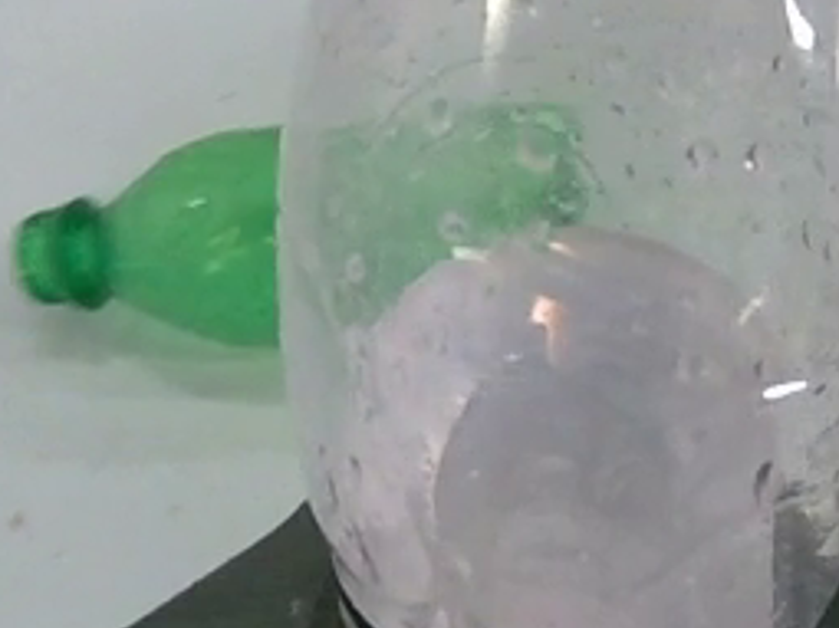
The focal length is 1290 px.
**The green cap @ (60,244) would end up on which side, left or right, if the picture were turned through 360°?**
left

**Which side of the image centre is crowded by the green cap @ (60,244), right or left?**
left

